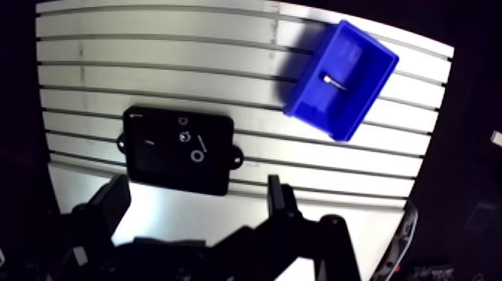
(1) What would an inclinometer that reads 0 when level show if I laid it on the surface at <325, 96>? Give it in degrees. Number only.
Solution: 1
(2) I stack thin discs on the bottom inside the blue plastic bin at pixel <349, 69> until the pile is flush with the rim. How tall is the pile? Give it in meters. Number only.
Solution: 0.073
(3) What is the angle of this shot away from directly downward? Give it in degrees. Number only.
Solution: 23
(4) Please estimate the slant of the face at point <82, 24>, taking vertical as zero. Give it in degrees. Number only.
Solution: 90
